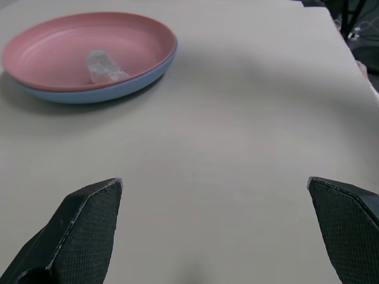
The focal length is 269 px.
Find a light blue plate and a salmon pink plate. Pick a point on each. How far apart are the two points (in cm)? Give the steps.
Light blue plate: pixel (95, 93), depth ≈ 25.2 cm
Salmon pink plate: pixel (55, 47), depth ≈ 34.7 cm
Gap across the image ≈ 12.3 cm
Depth gap = 34.7 - 25.2 = 9.5 cm
Total distance = √(gap across the image² + depth gap²) = √(12.3² + 9.5²) = 15.5 cm
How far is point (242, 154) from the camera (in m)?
0.217
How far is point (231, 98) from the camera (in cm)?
27.5
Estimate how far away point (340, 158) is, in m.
0.213
